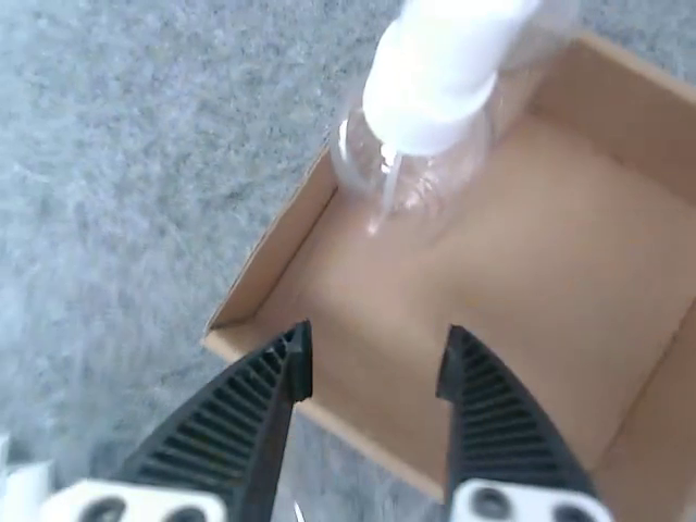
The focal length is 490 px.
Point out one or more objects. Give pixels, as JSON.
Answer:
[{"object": "capped bottle", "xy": [419, 152]}]

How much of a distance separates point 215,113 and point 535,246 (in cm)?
15.2

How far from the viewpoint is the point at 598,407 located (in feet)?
0.655

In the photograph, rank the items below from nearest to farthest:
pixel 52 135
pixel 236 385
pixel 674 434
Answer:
pixel 236 385, pixel 674 434, pixel 52 135

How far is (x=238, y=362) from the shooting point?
112 millimetres

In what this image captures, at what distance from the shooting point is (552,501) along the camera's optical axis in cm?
7.7

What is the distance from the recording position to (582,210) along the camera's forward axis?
0.686 ft

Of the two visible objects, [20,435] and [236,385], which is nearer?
[236,385]

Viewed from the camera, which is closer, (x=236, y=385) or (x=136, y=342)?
(x=236, y=385)

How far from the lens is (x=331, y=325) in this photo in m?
0.206

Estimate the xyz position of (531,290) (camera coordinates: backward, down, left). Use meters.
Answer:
(-0.205, 0.012, -0.072)

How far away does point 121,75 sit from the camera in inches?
8.89

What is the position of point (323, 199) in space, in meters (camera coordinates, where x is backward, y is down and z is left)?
(-0.202, -0.026, 0.014)

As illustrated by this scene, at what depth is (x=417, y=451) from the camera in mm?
181

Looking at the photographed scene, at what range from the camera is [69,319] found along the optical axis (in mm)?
209

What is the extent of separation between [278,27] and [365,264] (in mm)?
119

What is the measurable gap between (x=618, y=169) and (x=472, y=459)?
0.557 ft
